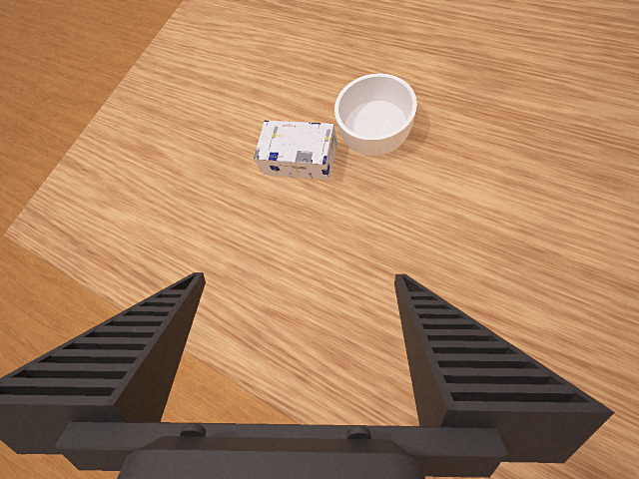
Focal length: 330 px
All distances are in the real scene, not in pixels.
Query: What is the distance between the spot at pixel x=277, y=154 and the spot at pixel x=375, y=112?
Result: around 0.13 metres
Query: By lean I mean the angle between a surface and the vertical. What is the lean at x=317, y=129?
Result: around 90°
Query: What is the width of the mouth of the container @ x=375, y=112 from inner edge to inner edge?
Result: around 0.08 metres
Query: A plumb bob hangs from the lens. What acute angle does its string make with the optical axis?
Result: around 21°
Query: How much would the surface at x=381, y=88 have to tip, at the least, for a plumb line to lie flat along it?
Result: around 5°
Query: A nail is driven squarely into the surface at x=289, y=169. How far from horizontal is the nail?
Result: around 0°
